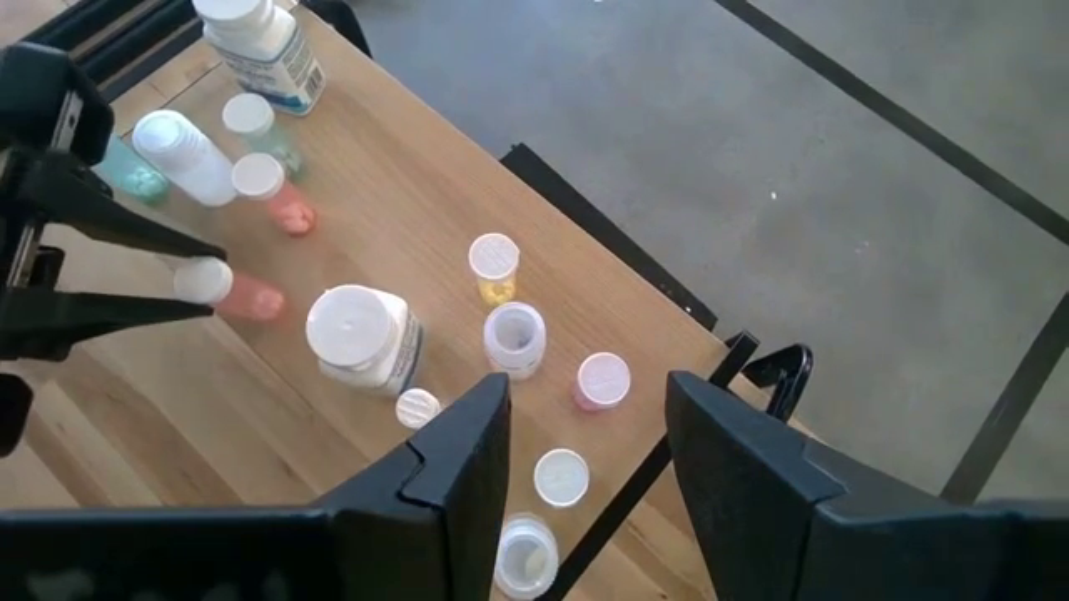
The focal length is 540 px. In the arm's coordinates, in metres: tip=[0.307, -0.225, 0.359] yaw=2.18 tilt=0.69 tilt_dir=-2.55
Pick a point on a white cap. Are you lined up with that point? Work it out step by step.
White cap: pixel (562, 473)
Spot straight below the gripper: (561, 451)
Error right in the image ~ 0.000 m
Error up in the image ~ -0.010 m
Image right, in the arm's axes = (cos(yaw), sin(yaw)) = (cos(2.18), sin(2.18)) = (-0.572, 0.820)
Image up, in the arm's axes = (-sin(yaw), cos(yaw)) = (-0.820, -0.572)
Move = error right * image right + error up * image up = 0.000 * (-0.572, 0.820) + (-0.010) * (-0.820, -0.572) = (0.008, 0.006) m
Goal = tip + move = (0.307, -0.225) + (0.008, 0.006) = (0.315, -0.219) m
Length of the move = sqrt(0.008**2 + 0.006**2) = 0.010 m
Lined up (within 0.02 m)? 0.010 < 0.02, so yes
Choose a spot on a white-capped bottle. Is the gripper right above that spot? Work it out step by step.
White-capped bottle: pixel (172, 144)
Spot straight below the gripper: (561, 451)
Error right in the image ~ -0.217 m
Error up in the image ~ 0.162 m
Image right, in the arm's axes = (cos(yaw), sin(yaw)) = (cos(2.18), sin(2.18)) = (-0.572, 0.820)
Image up, in the arm's axes = (-sin(yaw), cos(yaw)) = (-0.820, -0.572)
Move = error right * image right + error up * image up = -0.217 * (-0.572, 0.820) + 0.162 * (-0.820, -0.572) = (-0.009, -0.271) m
Goal = tip + move = (0.307, -0.225) + (-0.009, -0.271) = (0.298, -0.496) m
Length of the move = sqrt((-0.009)**2 + (-0.271)**2) = 0.271 m
Lined up (within 0.02 m)? 0.271 >= 0.02, so no
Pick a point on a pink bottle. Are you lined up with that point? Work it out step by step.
Pink bottle: pixel (258, 176)
Spot straight below the gripper: (561, 451)
Error right in the image ~ -0.168 m
Error up in the image ~ 0.144 m
Image right, in the arm's axes = (cos(yaw), sin(yaw)) = (cos(2.18), sin(2.18)) = (-0.572, 0.820)
Image up, in the arm's axes = (-sin(yaw), cos(yaw)) = (-0.820, -0.572)
Move = error right * image right + error up * image up = -0.168 * (-0.572, 0.820) + 0.144 * (-0.820, -0.572) = (-0.022, -0.220) m
Goal = tip + move = (0.307, -0.225) + (-0.022, -0.220) = (0.285, -0.445) m
Length of the move = sqrt((-0.022)**2 + (-0.220)**2) = 0.221 m
Lined up (within 0.02 m)? 0.221 >= 0.02, so no
